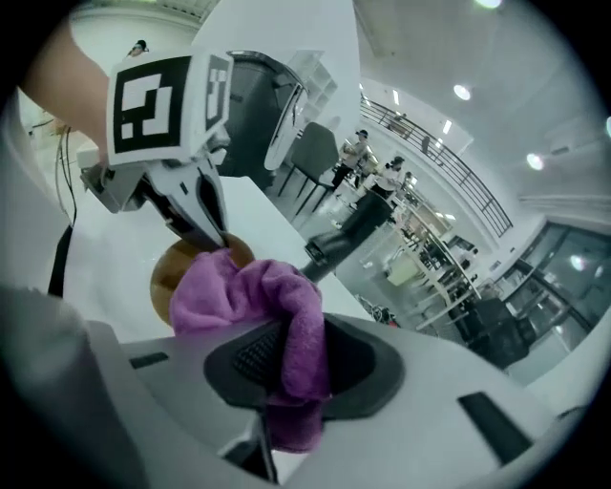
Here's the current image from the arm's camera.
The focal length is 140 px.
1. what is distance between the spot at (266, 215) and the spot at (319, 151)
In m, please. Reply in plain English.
The distance is about 0.94 meters.
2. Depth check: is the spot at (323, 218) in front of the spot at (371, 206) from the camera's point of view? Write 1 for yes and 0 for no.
0
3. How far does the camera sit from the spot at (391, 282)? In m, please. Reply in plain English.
About 1.50 meters from the camera.
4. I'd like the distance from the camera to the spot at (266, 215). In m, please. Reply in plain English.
Depth: 0.32 meters.
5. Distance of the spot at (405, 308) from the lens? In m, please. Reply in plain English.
1.30 meters.
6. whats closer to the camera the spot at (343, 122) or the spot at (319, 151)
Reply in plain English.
the spot at (319, 151)
